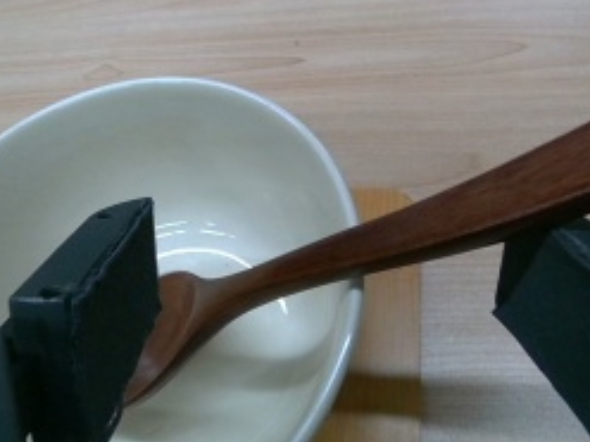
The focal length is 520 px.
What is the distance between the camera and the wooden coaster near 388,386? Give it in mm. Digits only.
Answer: 161
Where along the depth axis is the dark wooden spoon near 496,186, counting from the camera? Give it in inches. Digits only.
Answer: 3.0
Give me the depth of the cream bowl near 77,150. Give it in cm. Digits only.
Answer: 15.6
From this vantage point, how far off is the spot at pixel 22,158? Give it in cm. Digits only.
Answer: 14.9
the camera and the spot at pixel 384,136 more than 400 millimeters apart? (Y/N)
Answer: N
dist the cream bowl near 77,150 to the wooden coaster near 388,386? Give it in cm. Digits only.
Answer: 12.0
